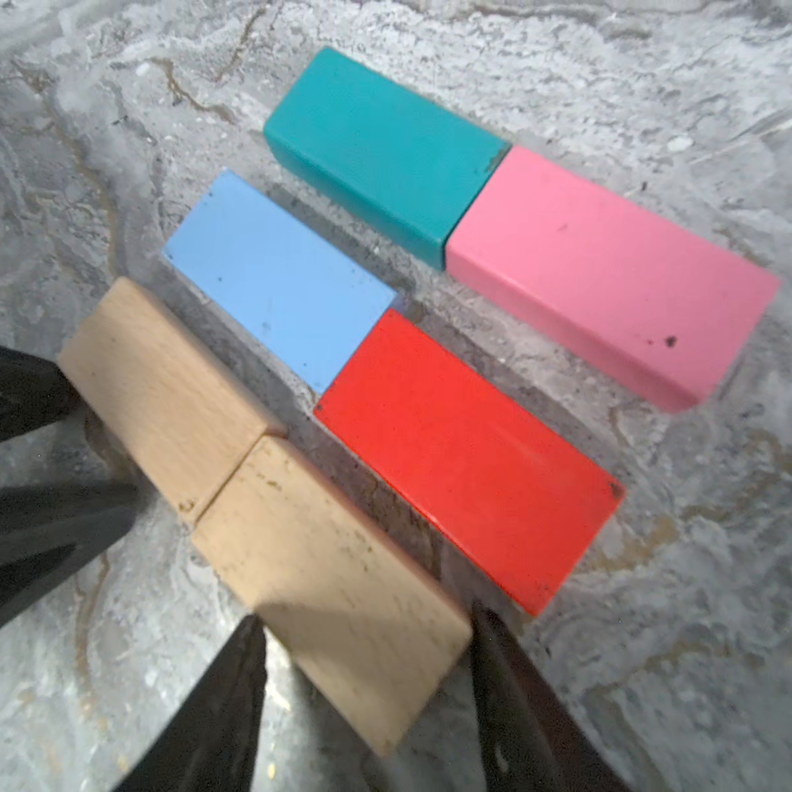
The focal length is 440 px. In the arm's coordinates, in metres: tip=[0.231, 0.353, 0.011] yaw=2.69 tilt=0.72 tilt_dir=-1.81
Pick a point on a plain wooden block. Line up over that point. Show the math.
Plain wooden block: at (366, 622)
Where the gripper would land: (377, 634)
Gap right in the image ≈ -0.002 m
Gap up in the image ≈ 0.002 m
Image right, in the arm's axes = (cos(yaw), sin(yaw)) = (cos(2.69), sin(2.69)) = (-0.900, 0.436)
Image up, in the arm's axes = (-sin(yaw), cos(yaw)) = (-0.436, -0.900)
Move = gap right × image right + gap up × image up = -0.002 × (-0.900, 0.436) + 0.002 × (-0.436, -0.900) = (0.001, -0.003) m
Goal = tip + move = (0.231, 0.353) + (0.001, -0.003) = (0.232, 0.350) m
Distance to move = √(0.001² + (-0.003)²) = 0.003 m
Lined up already (within 0.02 m)? 0.003 < 0.02, so yes
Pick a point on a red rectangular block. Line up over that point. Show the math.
Red rectangular block: at (516, 496)
Where the gripper would land: (377, 634)
Gap right in the image ≈ 0.030 m
Gap up in the image ≈ 0.028 m
Image right, in the arm's axes = (cos(yaw), sin(yaw)) = (cos(2.69), sin(2.69)) = (-0.900, 0.436)
Image up, in the arm's axes = (-sin(yaw), cos(yaw)) = (-0.436, -0.900)
Move = gap right × image right + gap up × image up = 0.030 × (-0.900, 0.436) + 0.028 × (-0.436, -0.900) = (-0.039, -0.012) m
Goal = tip + move = (0.231, 0.353) + (-0.039, -0.012) = (0.192, 0.341) m
Distance to move = √((-0.039)² + (-0.012)²) = 0.041 m
Lined up already (within 0.02 m)? 0.041 ≥ 0.02, so no
